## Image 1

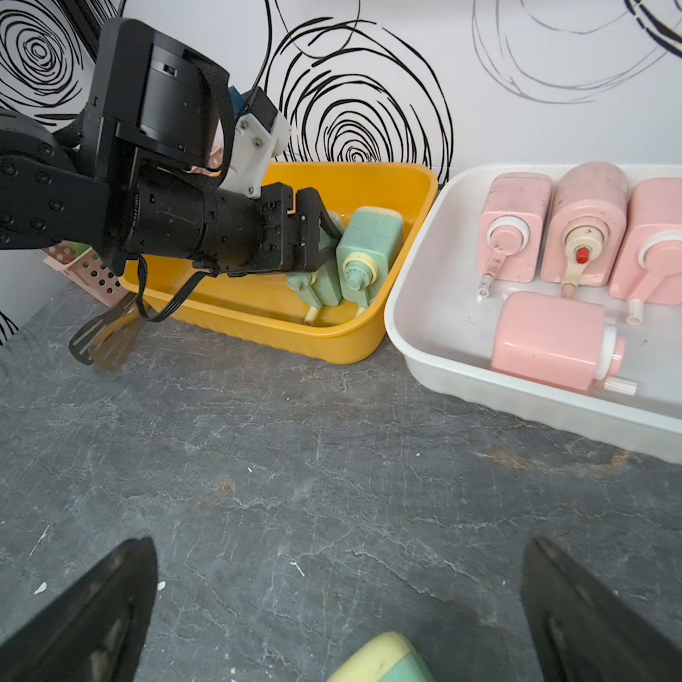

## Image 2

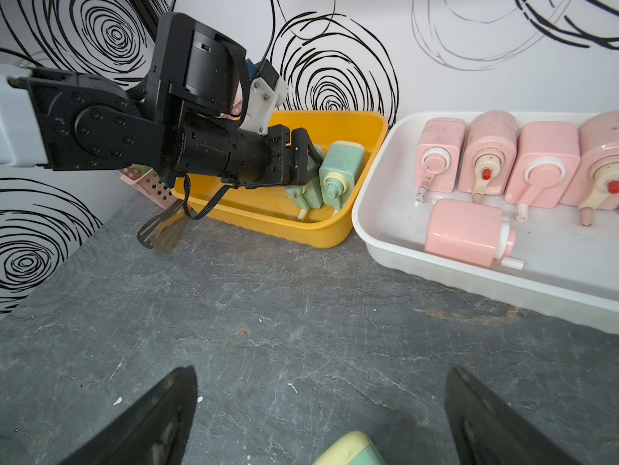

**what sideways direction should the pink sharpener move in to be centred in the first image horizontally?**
left

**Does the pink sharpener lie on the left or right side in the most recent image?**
right

